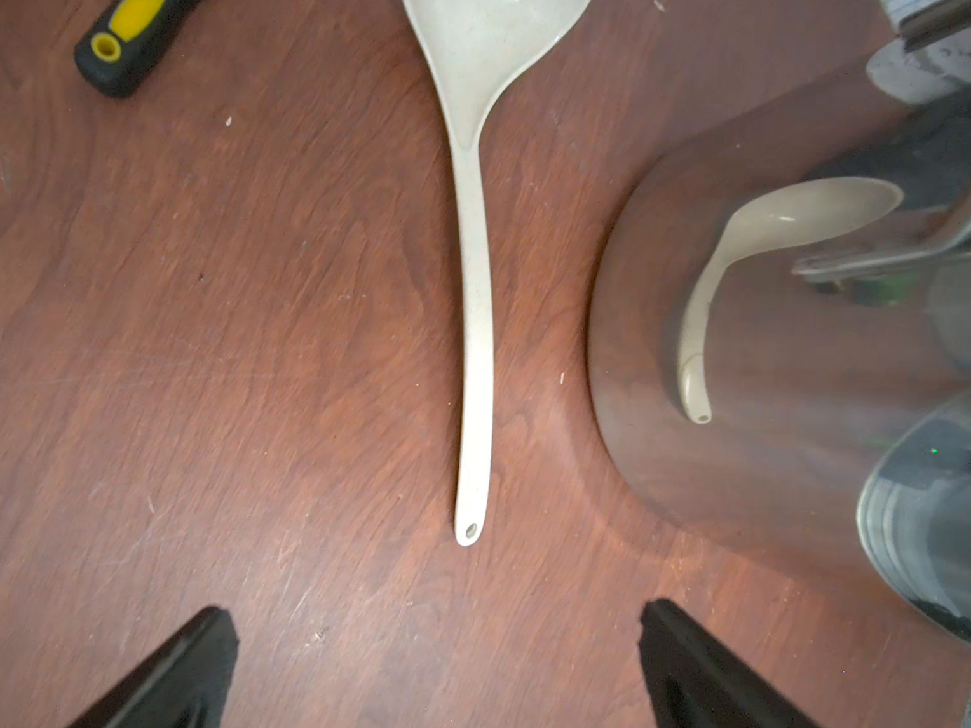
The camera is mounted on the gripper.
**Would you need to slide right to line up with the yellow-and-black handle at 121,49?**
no

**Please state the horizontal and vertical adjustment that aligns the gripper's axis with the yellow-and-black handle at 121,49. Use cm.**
Move 11 centimetres to the left and 12 centimetres up.

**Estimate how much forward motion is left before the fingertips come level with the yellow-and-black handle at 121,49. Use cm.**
12 centimetres more.

